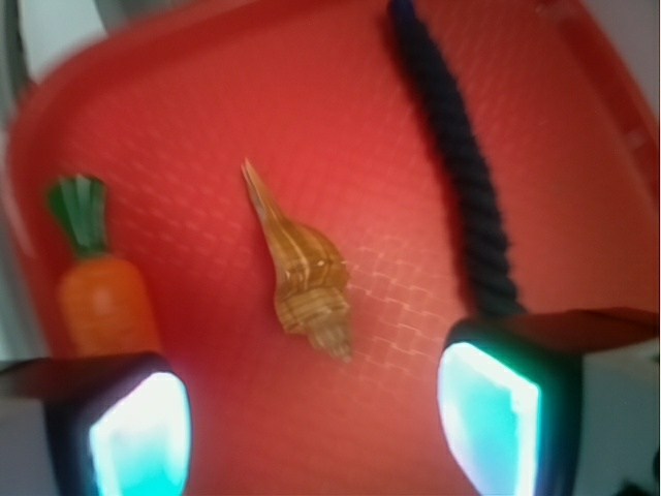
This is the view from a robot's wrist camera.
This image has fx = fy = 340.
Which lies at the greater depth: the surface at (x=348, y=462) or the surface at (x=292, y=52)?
the surface at (x=292, y=52)

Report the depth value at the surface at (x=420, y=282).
approx. 145 mm

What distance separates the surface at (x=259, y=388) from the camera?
approx. 134 mm

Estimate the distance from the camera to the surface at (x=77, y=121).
approx. 146 mm

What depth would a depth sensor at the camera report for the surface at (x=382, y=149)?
approx. 153 mm

